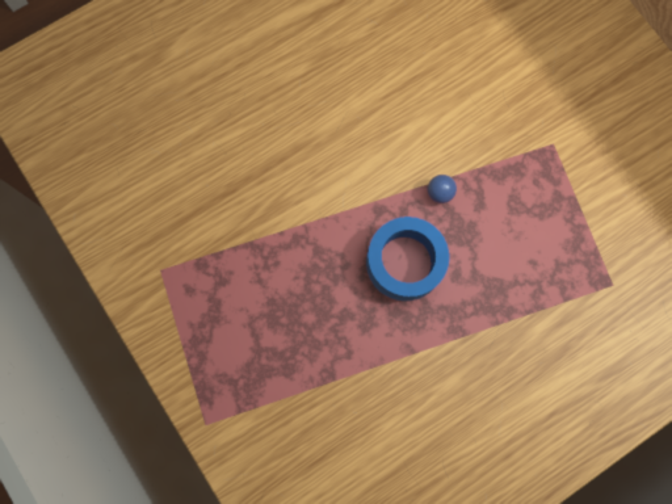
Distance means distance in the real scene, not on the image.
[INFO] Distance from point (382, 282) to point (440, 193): 6 inches
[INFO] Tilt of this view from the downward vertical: 12°
